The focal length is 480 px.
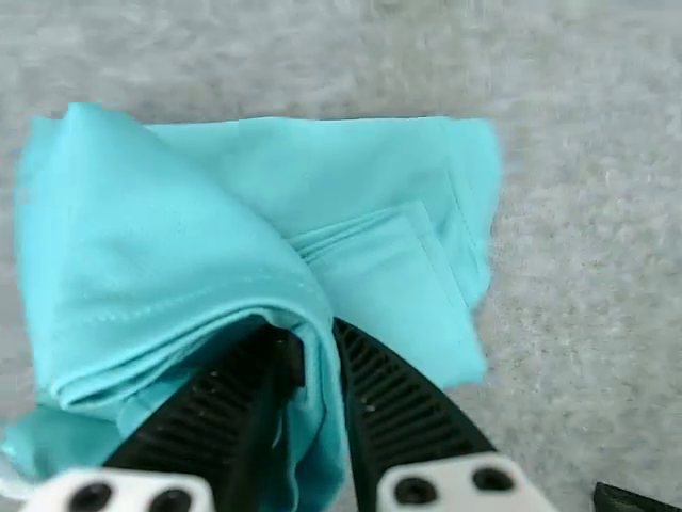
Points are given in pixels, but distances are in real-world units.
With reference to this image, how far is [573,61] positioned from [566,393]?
7.00 inches

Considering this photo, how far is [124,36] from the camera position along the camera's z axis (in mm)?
207

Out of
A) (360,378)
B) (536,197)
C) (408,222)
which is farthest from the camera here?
(536,197)

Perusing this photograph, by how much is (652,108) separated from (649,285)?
102 mm

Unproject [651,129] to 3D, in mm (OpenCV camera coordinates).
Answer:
(185, -68, 277)

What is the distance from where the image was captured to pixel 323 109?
9.01 inches

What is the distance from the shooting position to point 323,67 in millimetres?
230

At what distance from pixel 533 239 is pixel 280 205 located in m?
0.14

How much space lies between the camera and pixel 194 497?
7.1 centimetres

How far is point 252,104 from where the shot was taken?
21.9 cm

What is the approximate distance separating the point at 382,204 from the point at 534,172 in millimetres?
100

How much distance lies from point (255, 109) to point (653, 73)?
234 millimetres

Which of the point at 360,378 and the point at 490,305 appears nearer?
the point at 360,378

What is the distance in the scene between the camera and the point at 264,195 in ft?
0.63

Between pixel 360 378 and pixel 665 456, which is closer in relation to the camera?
pixel 360 378

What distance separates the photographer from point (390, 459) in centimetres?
8.2

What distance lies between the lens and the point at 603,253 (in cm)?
26.2

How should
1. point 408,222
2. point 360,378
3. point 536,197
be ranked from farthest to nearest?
point 536,197 → point 408,222 → point 360,378

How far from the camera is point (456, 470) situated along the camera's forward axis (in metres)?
0.08

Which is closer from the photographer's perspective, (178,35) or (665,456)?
(178,35)

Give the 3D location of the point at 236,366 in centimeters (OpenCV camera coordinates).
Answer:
(-2.0, 2.6, 10.7)

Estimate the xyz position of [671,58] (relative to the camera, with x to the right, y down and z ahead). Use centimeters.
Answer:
(20.4, -11.3, 28.6)

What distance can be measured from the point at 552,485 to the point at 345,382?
0.648 ft
